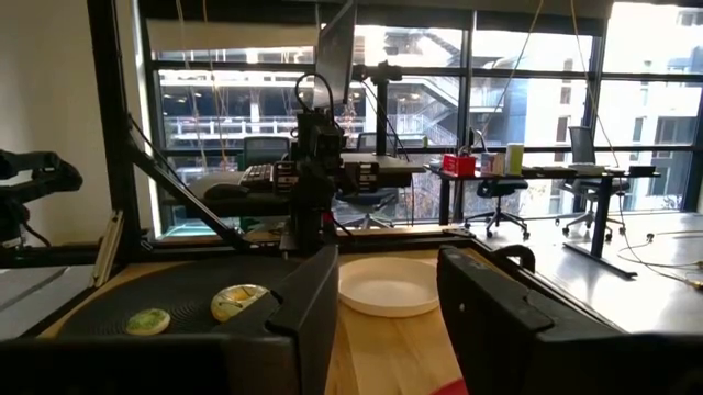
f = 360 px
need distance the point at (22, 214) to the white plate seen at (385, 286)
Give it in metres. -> 0.743 metres.
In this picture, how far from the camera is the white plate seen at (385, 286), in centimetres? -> 59.9 centimetres.
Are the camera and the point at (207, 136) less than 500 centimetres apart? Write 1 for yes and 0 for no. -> 1
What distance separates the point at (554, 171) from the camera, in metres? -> 2.602 metres.
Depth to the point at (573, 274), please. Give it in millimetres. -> 2986 millimetres.
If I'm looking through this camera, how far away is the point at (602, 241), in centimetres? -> 333.8 centimetres.
